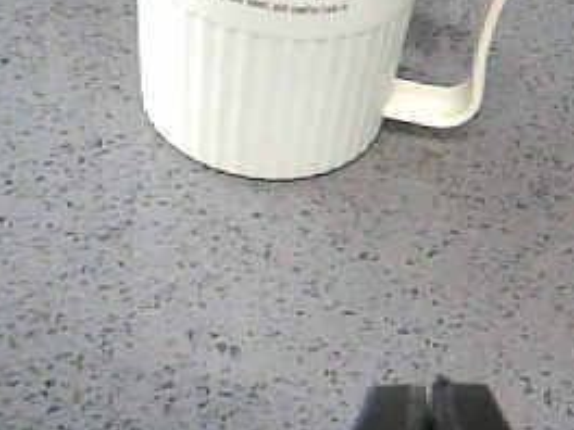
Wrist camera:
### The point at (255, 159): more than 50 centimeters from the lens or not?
nope

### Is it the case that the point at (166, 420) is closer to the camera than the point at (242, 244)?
yep

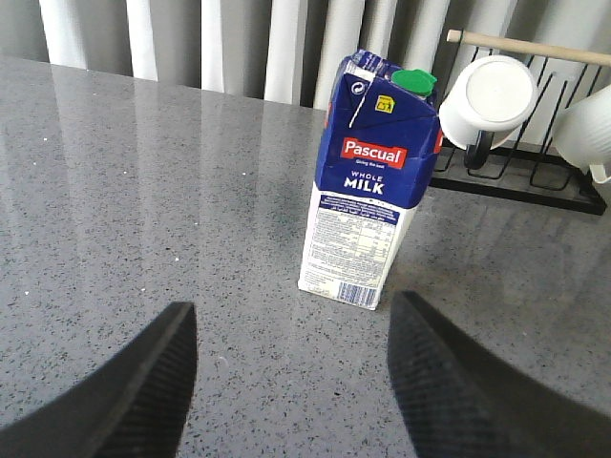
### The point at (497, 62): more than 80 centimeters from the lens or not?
nope

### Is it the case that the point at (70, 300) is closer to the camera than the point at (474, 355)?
nope

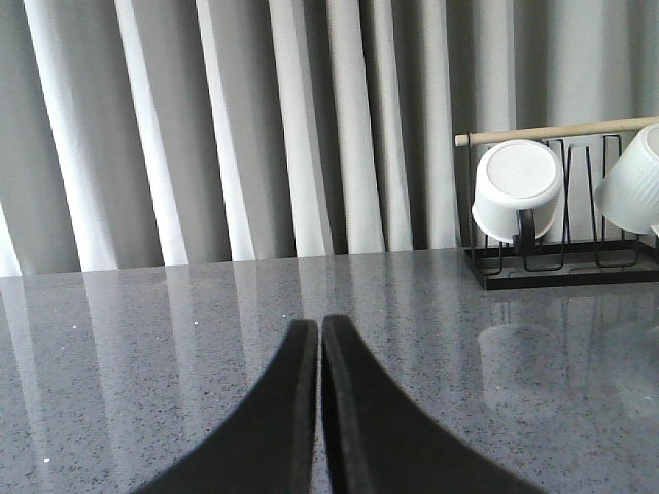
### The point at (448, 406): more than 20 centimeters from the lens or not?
yep

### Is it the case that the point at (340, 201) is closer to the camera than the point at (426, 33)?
nope

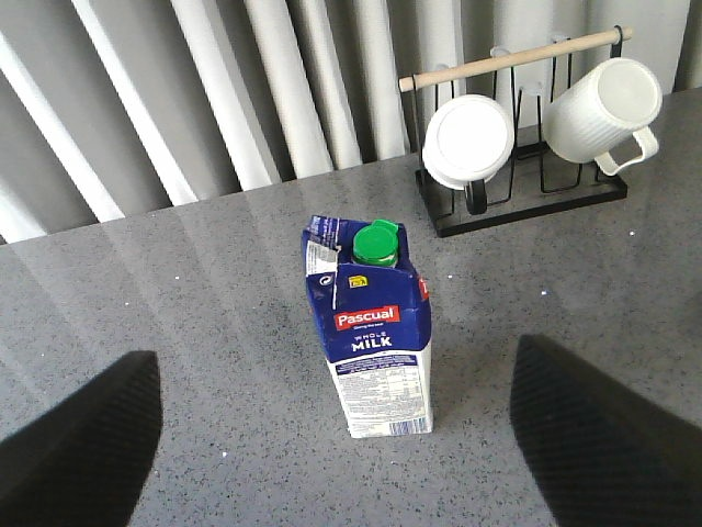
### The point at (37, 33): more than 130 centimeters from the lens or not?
nope

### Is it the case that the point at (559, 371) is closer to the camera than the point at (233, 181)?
yep

